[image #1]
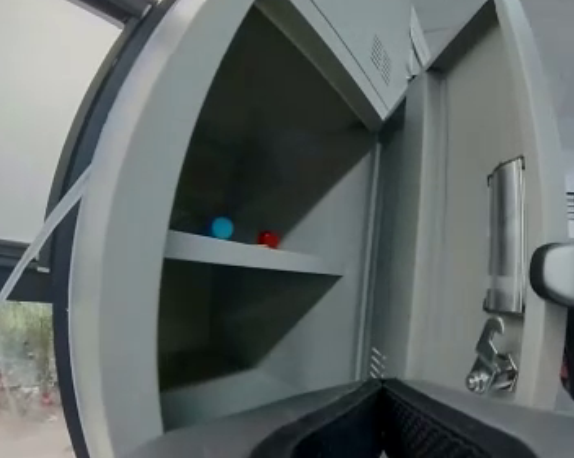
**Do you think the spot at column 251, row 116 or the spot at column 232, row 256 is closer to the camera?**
spot at column 232, row 256

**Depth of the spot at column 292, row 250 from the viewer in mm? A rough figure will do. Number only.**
433

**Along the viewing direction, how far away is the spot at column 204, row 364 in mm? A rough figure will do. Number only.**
463

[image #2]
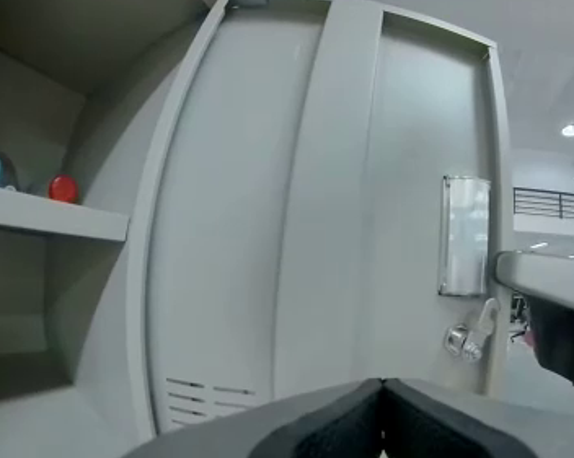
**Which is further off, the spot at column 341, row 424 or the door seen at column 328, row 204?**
door seen at column 328, row 204

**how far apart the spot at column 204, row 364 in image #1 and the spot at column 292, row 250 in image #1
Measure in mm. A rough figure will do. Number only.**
289

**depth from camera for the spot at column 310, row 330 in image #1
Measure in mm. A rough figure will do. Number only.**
372

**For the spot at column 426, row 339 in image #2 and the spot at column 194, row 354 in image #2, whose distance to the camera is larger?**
spot at column 194, row 354 in image #2

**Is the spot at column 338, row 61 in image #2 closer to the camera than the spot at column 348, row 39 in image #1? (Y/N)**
Y.

